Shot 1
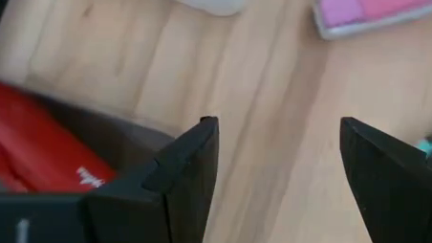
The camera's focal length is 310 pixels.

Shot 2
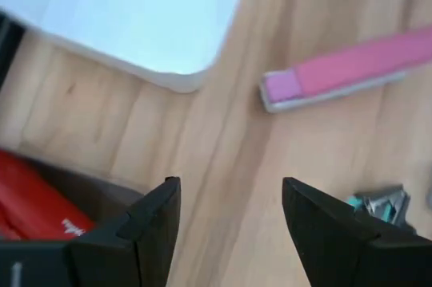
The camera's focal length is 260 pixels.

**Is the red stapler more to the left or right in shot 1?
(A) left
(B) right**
(A)

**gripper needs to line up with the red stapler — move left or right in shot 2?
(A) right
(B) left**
(B)

